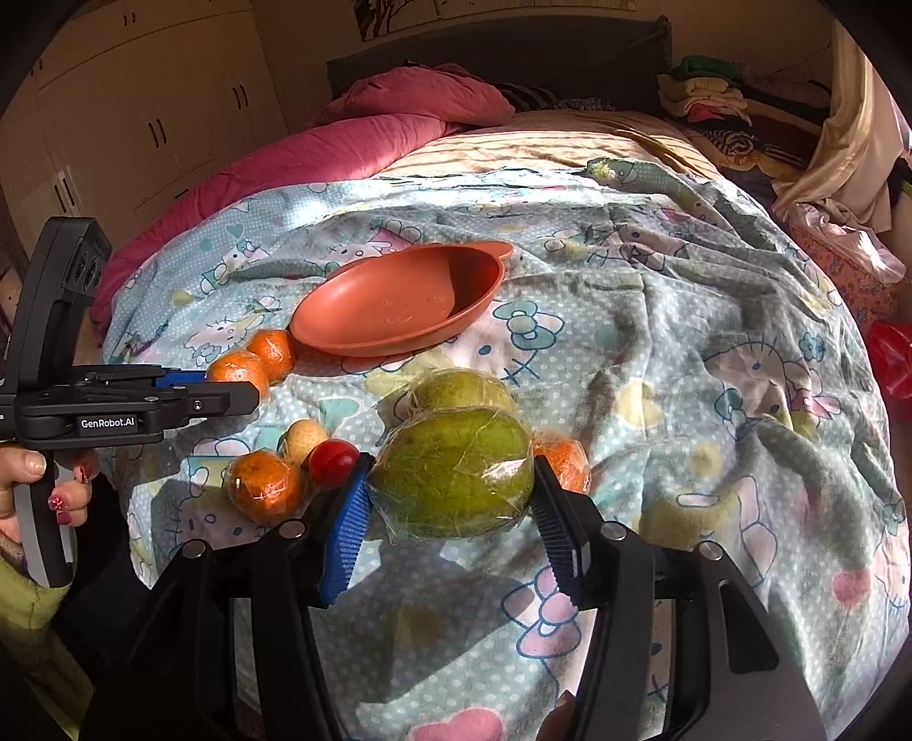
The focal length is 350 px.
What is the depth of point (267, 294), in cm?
33.1
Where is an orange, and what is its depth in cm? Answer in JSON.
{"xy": [273, 346], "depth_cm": 22.0}
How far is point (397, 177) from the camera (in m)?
0.51
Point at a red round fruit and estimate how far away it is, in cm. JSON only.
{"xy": [334, 459], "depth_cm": 16.4}
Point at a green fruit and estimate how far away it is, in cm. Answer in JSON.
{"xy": [454, 472], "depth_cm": 9.4}
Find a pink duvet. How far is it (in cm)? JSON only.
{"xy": [391, 114], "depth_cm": 73.5}
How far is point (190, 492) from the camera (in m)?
0.18
